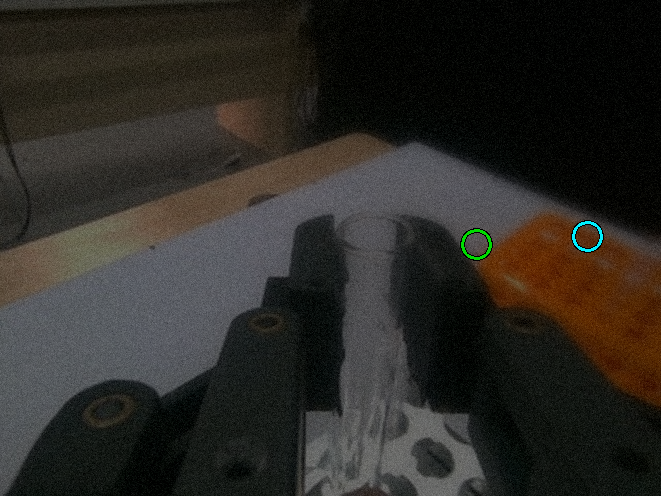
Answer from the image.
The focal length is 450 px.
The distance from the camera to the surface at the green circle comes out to 44.4 centimeters.
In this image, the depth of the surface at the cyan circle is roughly 38.3 centimeters.
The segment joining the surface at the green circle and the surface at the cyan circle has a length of 9.7 centimeters.
